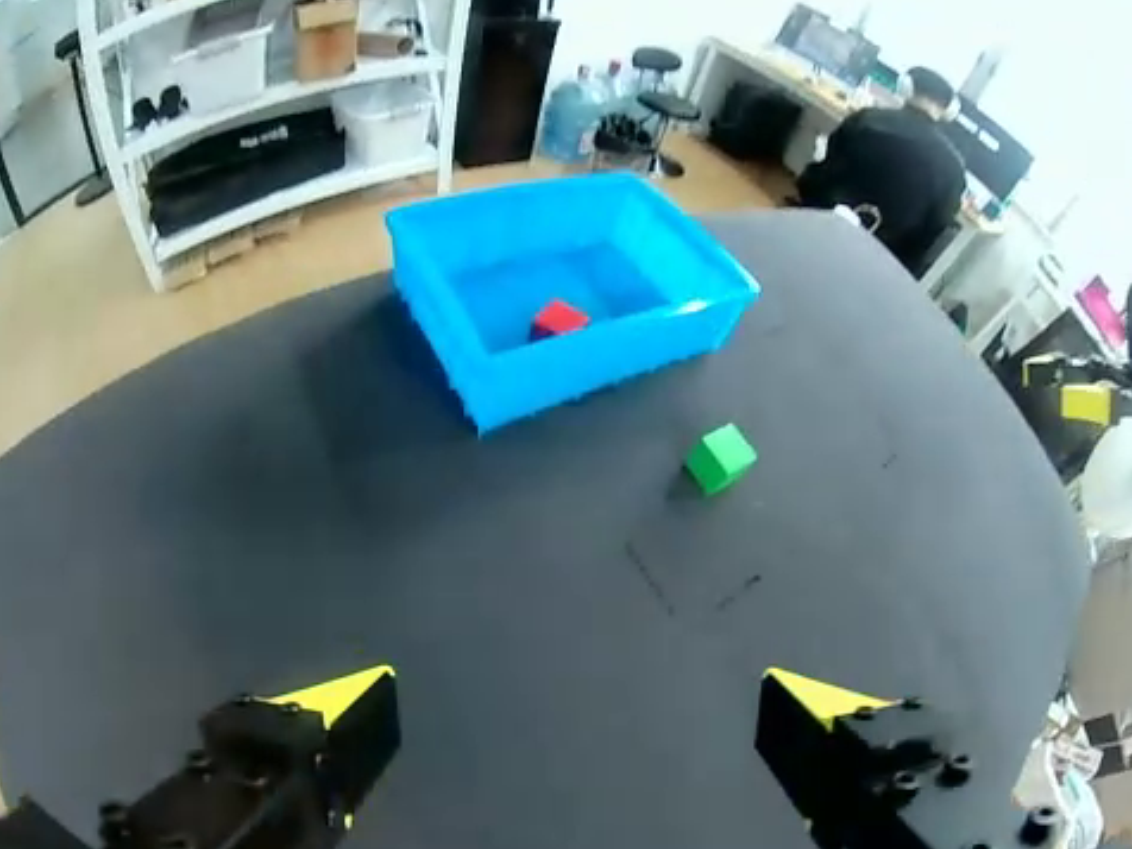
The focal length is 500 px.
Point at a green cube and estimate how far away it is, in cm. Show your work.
Pixel: (726, 453)
Endpoints: (695, 477), (746, 438)
Size in pixels = √((746 − 695)² + (477 − 438)²) = 64 px
Real size ≈ 4.3 cm
Distance = focal length × real size / size in pixels = 500 × 4.3 / 64 = 33.6 cm
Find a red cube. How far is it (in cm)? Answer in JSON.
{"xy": [557, 317], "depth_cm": 32.3}
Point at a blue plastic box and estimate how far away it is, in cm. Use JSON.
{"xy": [598, 243], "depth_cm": 42.0}
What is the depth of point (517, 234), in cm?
36.5
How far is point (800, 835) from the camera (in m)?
0.23
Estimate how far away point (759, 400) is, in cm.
37.7
